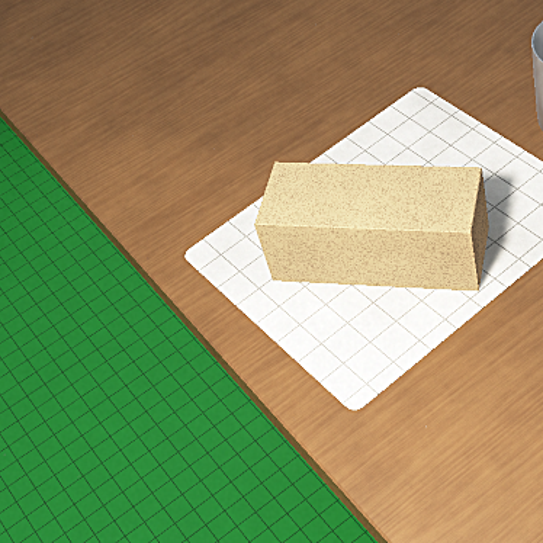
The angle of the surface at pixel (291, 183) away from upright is 90°.
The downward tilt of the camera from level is 48°.
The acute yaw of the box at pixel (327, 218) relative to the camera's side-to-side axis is 14°.
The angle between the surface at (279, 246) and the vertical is 0°.
